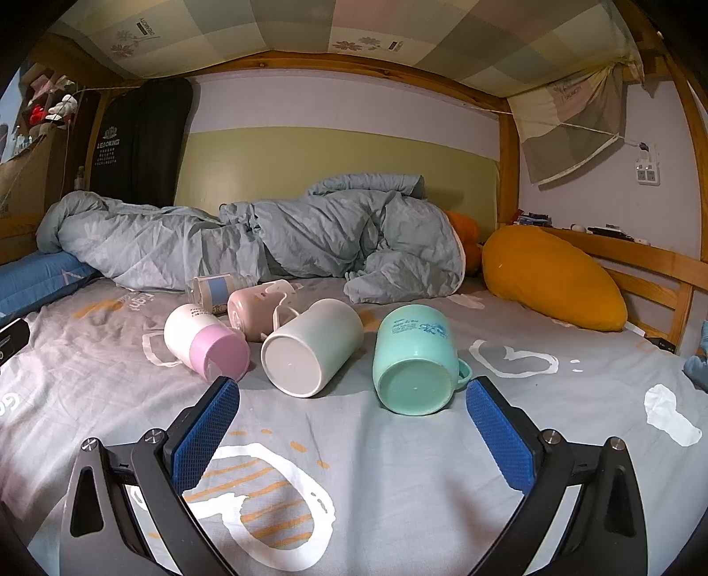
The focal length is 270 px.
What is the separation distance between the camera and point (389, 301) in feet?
1.97

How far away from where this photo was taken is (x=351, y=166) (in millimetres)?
1011

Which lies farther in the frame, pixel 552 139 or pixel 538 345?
pixel 552 139

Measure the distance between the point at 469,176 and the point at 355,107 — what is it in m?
0.61

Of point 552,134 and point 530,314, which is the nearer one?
point 530,314

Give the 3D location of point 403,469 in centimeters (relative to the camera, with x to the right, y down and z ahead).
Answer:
(3.7, 12.9, 17.4)

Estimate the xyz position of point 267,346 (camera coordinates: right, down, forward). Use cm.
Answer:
(-8.8, 4.9, 26.6)

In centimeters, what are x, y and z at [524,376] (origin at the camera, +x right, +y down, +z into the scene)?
(21.9, 10.0, 29.1)

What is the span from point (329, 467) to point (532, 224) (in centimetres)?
120.2

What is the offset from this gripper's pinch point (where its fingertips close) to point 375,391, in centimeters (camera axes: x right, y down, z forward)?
(2.1, 6.1, 14.4)

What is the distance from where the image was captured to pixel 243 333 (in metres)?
0.36

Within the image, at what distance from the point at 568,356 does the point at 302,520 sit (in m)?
0.43

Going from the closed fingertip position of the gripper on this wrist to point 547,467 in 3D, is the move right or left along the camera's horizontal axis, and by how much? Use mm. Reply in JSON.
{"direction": "right", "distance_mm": 50}

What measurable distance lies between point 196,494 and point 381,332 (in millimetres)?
238

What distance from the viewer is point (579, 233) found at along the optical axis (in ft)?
2.31

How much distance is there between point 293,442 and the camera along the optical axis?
199 mm

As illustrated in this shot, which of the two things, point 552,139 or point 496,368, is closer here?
point 496,368

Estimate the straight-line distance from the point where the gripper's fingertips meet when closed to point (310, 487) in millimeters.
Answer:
103

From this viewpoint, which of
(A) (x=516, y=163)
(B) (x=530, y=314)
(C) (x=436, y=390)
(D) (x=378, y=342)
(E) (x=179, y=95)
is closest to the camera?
(C) (x=436, y=390)

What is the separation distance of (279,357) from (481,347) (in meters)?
0.30

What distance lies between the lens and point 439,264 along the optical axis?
80.3cm

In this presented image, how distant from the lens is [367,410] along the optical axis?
0.804ft

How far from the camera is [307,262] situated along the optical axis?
73.3 cm

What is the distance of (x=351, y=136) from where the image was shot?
975 millimetres

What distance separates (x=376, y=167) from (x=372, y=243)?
16.06 inches

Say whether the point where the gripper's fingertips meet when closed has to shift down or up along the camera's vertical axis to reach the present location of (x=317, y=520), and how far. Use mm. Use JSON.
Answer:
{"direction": "down", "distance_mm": 102}

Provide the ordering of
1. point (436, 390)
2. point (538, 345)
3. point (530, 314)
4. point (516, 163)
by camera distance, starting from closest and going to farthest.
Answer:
point (436, 390) → point (538, 345) → point (530, 314) → point (516, 163)
